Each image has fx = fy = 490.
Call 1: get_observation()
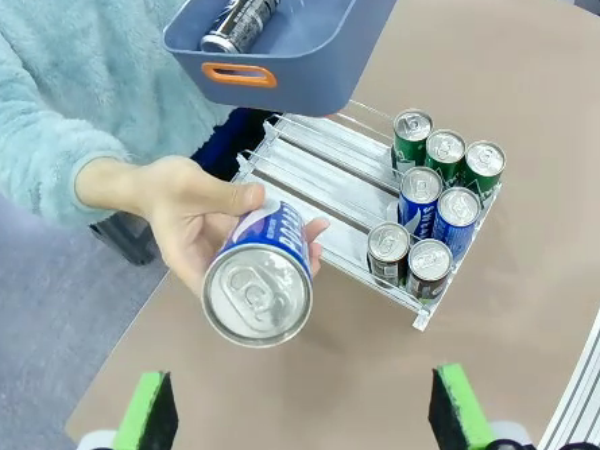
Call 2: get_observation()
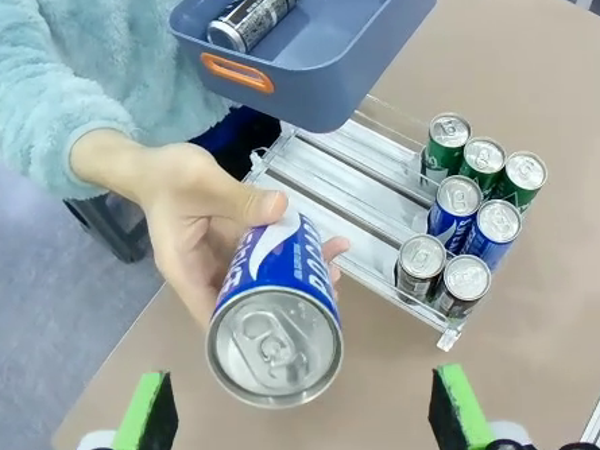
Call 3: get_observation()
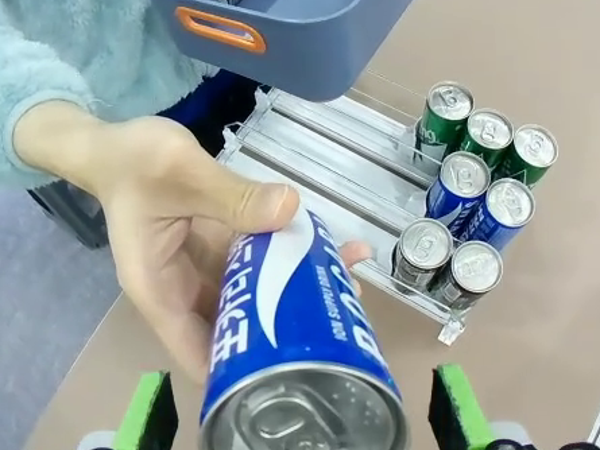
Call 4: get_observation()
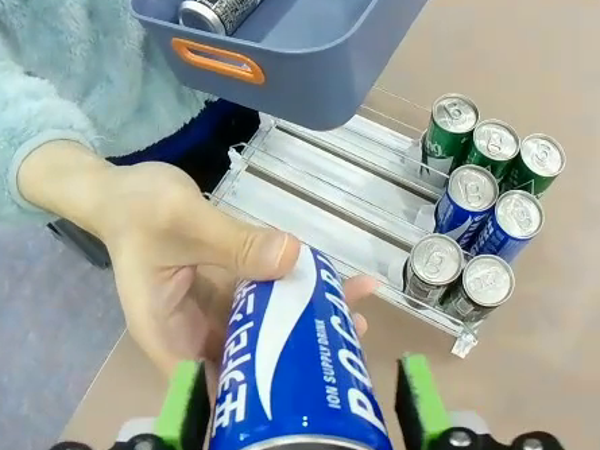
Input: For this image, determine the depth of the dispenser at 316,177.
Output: Depth: 25 inches.
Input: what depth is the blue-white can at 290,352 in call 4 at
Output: Roughly 5 inches.
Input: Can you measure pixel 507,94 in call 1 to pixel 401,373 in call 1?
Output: It comes to 20 inches.
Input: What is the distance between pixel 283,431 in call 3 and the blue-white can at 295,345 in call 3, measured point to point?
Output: It's about 1 inch.
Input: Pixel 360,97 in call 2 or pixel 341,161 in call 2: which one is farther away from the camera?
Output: Pixel 341,161 in call 2 is further away.
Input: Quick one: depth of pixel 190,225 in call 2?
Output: About 11 inches from the camera.
